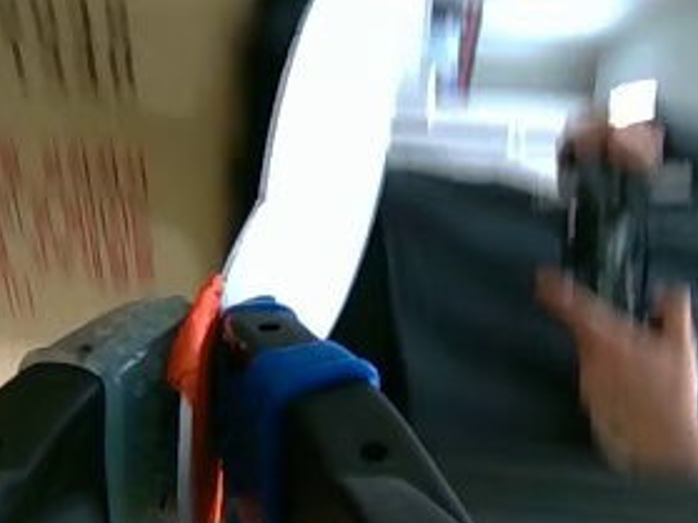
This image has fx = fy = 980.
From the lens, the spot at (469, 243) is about 91.3 centimeters away.
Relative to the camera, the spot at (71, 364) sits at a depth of 9.9 centimeters.
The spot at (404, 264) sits 91.2 centimeters from the camera.
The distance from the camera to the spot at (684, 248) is 93.2 centimeters.
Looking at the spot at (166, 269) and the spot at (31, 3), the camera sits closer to the spot at (31, 3).
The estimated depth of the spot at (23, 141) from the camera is 14.6 centimeters.
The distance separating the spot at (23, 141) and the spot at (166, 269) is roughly 3.0 centimeters.
